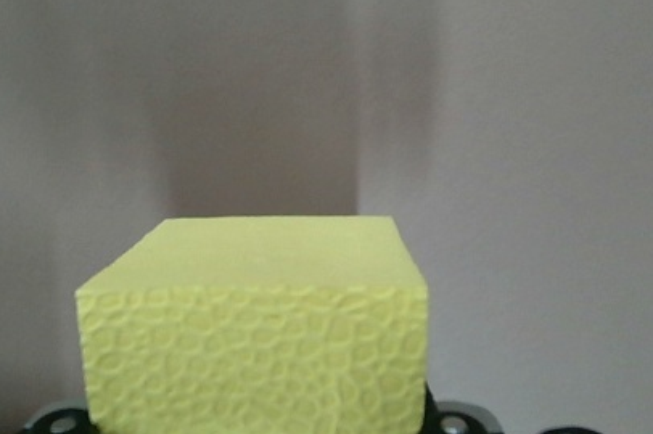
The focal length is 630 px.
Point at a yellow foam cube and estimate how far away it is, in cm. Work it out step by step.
Pixel: (253, 348)
Opposite edges: (86, 375), (423, 375)
Size in the image = 423 - 86 = 337 px
Real size ≈ 5.8 cm
Depth = focal length × real size / size in the image = 630 × 5.8 / 337 = 10.8 cm
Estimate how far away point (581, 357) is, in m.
0.23
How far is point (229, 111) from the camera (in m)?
0.21
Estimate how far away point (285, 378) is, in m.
0.10
